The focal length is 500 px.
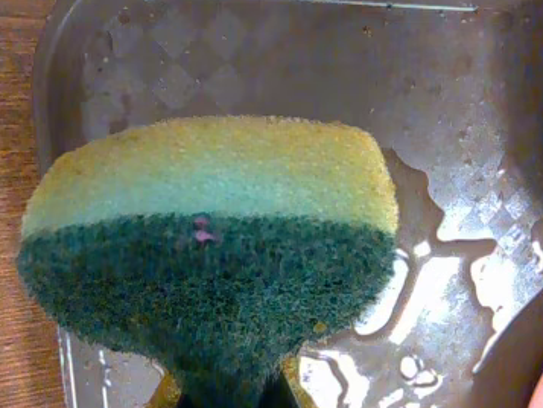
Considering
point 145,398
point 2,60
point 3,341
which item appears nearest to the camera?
point 2,60

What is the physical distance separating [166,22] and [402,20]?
0.090 metres

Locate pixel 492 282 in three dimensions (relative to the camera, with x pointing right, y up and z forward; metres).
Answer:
(0.107, -0.038, 0.247)

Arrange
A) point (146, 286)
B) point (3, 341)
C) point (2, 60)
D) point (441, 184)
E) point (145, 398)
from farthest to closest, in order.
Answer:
point (441, 184)
point (145, 398)
point (3, 341)
point (2, 60)
point (146, 286)

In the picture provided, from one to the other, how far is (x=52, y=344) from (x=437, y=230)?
16.7 centimetres

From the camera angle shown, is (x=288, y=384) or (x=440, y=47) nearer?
(x=288, y=384)

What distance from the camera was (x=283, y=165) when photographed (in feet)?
0.226

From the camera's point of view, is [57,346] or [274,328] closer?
[274,328]

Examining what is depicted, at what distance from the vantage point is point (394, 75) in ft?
0.643

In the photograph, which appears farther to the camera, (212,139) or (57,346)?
(57,346)

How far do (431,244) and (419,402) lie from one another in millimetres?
88

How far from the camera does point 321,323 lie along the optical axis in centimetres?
7.3

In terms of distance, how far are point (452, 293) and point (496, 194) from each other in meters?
0.050

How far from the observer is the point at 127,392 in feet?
0.636

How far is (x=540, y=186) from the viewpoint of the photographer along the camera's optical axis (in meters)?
0.240

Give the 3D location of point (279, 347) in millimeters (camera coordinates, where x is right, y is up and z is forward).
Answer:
(1, -21, 73)

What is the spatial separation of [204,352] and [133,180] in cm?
2.7

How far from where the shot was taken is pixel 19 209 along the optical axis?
0.531ft

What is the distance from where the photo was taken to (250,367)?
0.238ft

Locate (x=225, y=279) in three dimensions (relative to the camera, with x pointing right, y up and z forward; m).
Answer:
(-0.006, -0.010, 0.066)

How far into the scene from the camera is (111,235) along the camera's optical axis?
0.064 metres

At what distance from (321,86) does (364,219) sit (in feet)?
0.417

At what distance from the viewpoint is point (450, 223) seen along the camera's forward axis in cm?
22.7
